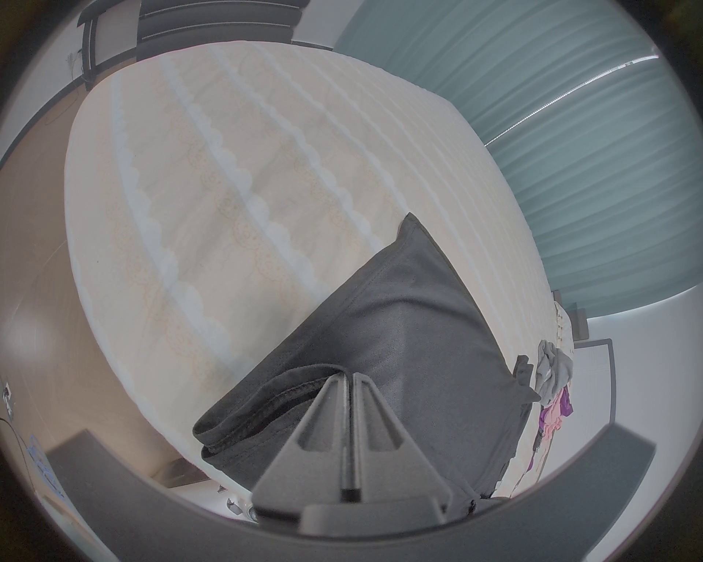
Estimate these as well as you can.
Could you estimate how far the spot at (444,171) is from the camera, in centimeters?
about 32.3cm
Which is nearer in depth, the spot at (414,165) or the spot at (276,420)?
the spot at (276,420)
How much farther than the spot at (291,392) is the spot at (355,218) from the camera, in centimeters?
about 7.7cm
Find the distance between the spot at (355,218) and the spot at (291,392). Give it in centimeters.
about 15.3cm
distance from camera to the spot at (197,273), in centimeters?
about 10.4cm
